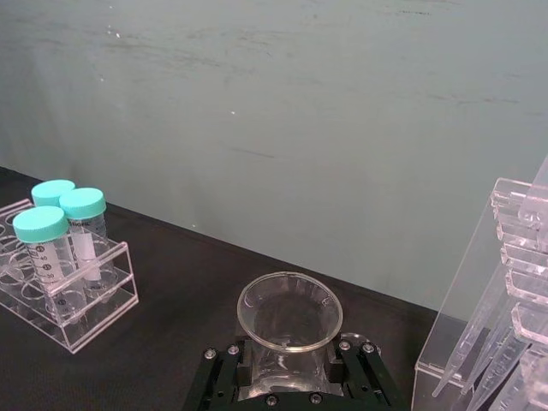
> Is point (361, 139) more than 28 cm from where the picture was taken?
yes
> How far do you reckon point (169, 78) is from point (367, 74)? Use centimeters. Number only.
46.4
> Point (367, 74): more than 100 cm from the lens or not?
no
> Distance of point (429, 142) relative to point (439, 359)? Use centimeters. Number only.
44.2
> Estimate the distance between the camera and point (439, 359). Use centimeters. Number only.
28.7
> hey which is further back, point (485, 78) or point (429, 142)
point (429, 142)
> How much deeper does point (169, 78) sit in the image than point (458, 128)? Use centimeters. Number only.
21.4
> Point (485, 78) to point (361, 139), how far? Use centimeters. Number only.
22.6
